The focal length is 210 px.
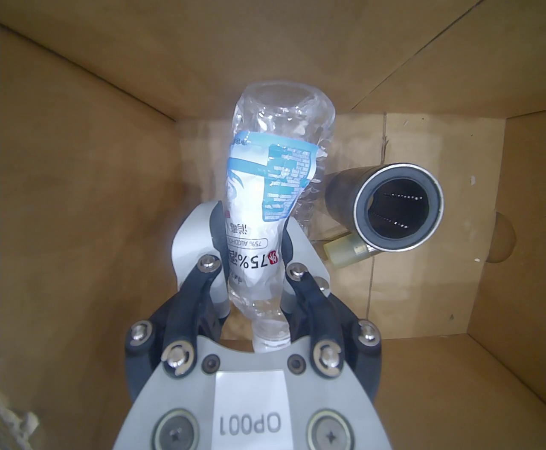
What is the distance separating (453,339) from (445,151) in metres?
0.196

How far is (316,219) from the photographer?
0.192m

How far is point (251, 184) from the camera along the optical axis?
0.093 meters

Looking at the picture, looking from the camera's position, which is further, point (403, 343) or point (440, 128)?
point (403, 343)

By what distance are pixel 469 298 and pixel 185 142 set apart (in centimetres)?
31.8

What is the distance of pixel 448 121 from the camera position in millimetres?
162

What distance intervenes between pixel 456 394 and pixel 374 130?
0.770ft

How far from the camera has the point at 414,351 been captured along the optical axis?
0.639ft

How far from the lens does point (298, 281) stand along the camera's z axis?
8.5 centimetres

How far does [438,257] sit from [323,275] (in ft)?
0.572

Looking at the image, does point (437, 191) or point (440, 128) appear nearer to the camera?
point (437, 191)

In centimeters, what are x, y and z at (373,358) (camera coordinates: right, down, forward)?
(3.7, 4.4, 6.3)

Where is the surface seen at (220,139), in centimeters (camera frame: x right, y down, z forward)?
(-3.4, -7.1, 17.7)

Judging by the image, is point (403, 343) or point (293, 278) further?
point (403, 343)

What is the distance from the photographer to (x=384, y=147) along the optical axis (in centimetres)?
17.0

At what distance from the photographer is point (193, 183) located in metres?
0.186

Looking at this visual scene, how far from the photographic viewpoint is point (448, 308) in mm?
198
